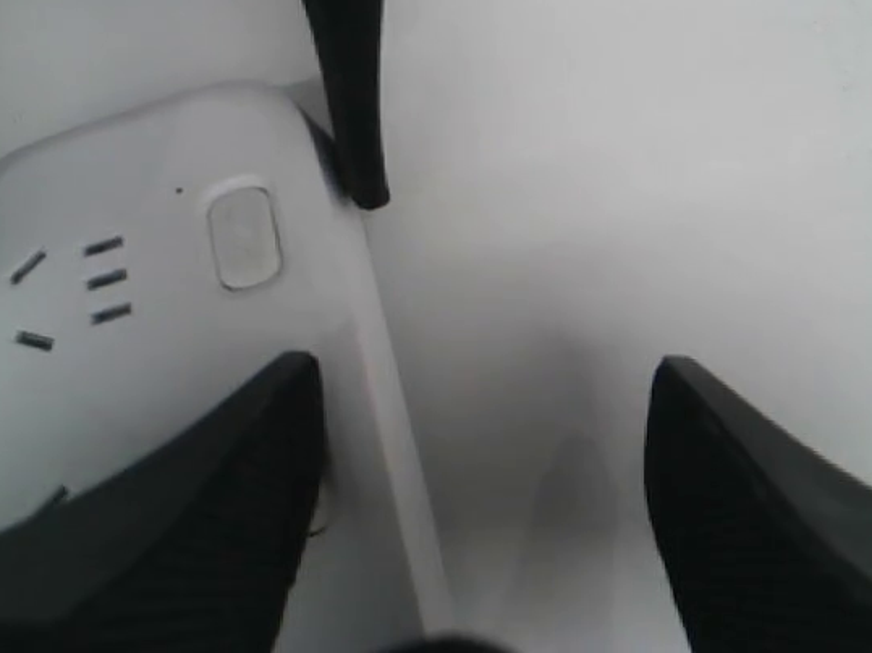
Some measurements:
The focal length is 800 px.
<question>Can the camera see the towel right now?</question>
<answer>No.</answer>
